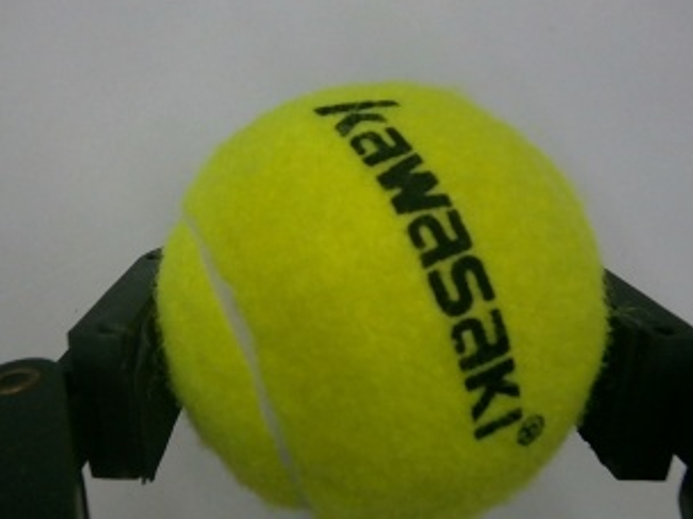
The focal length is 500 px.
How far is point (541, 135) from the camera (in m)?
0.16
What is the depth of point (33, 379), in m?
0.07
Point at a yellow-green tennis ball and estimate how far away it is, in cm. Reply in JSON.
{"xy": [381, 287], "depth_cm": 5.3}
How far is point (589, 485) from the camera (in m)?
0.14
